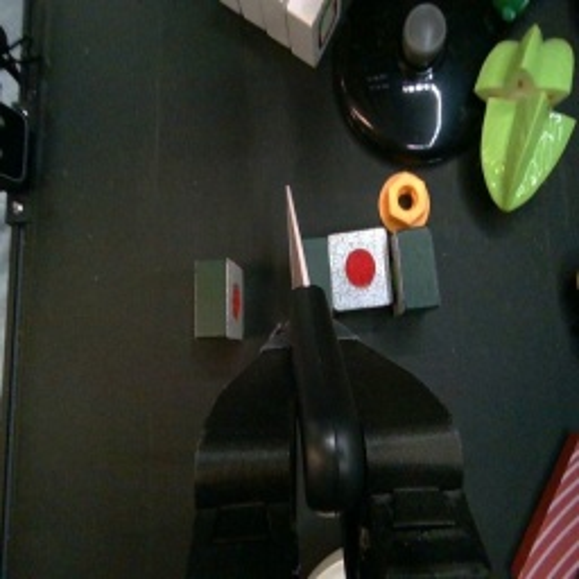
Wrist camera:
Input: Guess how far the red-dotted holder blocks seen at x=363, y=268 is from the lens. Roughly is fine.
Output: about 23 cm
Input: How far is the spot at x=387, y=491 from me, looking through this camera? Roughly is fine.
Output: about 7 cm
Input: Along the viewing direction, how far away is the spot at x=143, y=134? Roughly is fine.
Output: about 28 cm
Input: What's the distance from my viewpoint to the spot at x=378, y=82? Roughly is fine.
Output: about 25 cm
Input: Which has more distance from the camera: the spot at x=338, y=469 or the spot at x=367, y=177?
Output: the spot at x=367, y=177
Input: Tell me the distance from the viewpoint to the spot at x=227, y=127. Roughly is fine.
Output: about 27 cm
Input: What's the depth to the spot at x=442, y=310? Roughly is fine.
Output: about 24 cm
